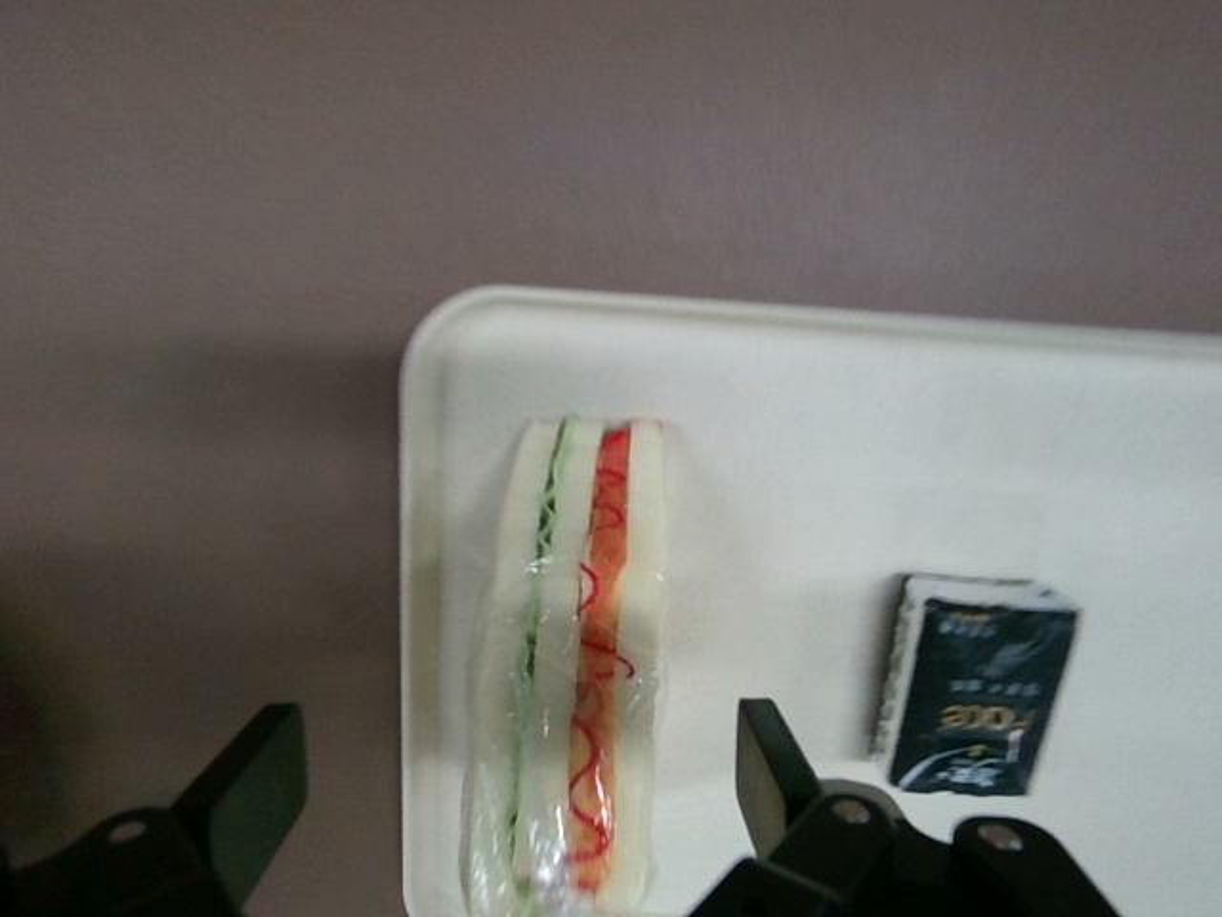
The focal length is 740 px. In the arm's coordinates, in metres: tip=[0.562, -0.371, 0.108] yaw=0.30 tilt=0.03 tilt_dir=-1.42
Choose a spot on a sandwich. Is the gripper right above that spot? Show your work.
Sandwich: at (573, 660)
Going straight down, the gripper lands at: (572, 623)
Offset right in the picture ~ 0.000 m
Offset up in the picture ~ -0.009 m
Picture right, in the arm's axes = (cos(yaw), sin(yaw)) = (cos(0.30), sin(0.30)) = (0.955, 0.296)
Picture up, in the arm's axes = (-sin(yaw), cos(yaw)) = (-0.296, 0.955)
Move = offset right * picture right + offset up * picture up = 0.000 * (0.955, 0.296) + (-0.009) * (-0.296, 0.955) = (0.003, -0.009) m
New position = tip + move = (0.562, -0.371) + (0.003, -0.009) = (0.565, -0.380) m
Length of the move = sqrt(0.003**2 + (-0.009)**2) = 0.009 m
Lined up (within 0.02 m)? 0.009 < 0.02, so yes
